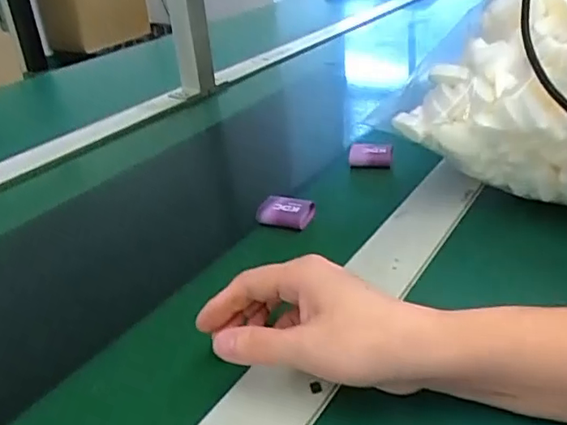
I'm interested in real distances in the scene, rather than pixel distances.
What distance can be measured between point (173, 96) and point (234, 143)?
0.12m

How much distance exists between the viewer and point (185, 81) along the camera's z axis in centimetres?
85.9

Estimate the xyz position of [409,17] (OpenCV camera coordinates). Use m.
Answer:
(0.316, -0.490, 1.434)

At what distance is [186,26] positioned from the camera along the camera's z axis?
0.82 meters

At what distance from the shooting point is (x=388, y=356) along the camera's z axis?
0.914 feet

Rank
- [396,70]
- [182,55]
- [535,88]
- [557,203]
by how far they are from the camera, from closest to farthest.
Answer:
[535,88] → [557,203] → [182,55] → [396,70]

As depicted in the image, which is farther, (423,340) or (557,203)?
(557,203)

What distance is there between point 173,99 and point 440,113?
49.7 centimetres

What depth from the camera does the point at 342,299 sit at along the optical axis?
288 mm

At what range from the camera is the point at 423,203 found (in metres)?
0.49

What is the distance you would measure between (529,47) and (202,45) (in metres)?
0.53

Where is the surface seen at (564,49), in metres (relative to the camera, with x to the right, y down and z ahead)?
(0.188, -0.109, 0.381)

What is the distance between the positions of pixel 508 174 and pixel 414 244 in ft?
0.31

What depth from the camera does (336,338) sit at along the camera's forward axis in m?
0.28

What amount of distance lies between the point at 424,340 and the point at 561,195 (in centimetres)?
22.8

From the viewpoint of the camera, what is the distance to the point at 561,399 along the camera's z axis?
0.891 ft

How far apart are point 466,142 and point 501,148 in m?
0.03

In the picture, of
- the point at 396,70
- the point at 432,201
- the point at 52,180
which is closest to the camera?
the point at 432,201

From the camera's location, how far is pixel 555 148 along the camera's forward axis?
40.8cm

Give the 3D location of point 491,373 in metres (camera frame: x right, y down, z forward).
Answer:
(0.100, 0.077, 0.274)

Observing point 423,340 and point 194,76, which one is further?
point 194,76

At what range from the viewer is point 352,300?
0.943 feet
